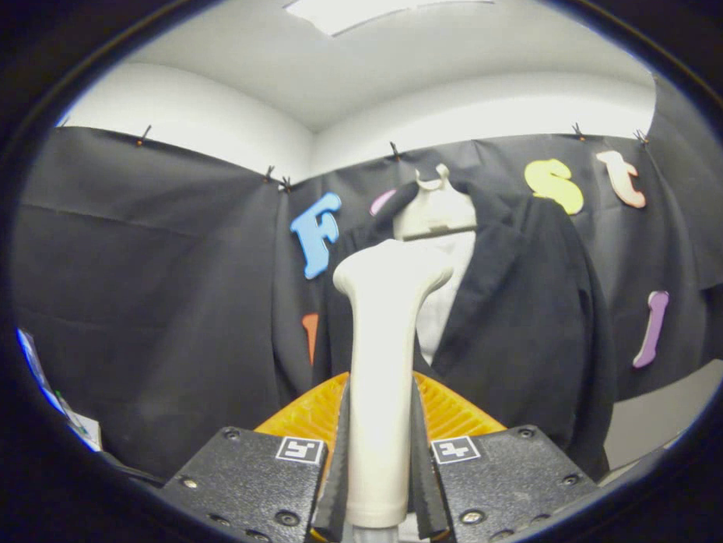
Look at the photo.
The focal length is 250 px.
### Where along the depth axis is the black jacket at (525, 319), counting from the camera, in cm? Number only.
24.5

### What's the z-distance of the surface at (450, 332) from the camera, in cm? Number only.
28.1

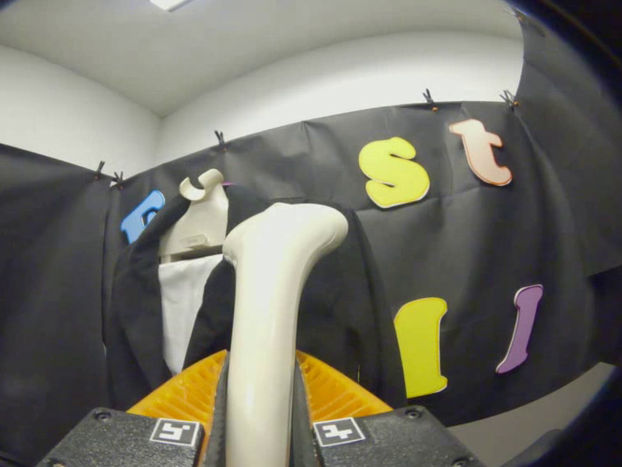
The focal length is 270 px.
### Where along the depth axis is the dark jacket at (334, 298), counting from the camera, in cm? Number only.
25.0

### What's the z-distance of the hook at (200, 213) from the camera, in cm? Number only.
34.8

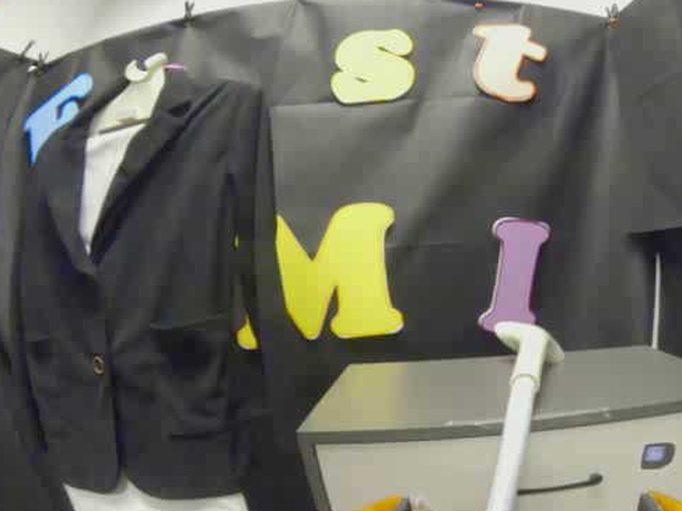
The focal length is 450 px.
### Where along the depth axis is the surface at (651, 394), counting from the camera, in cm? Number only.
38.2

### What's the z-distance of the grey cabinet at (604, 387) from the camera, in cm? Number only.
44.1

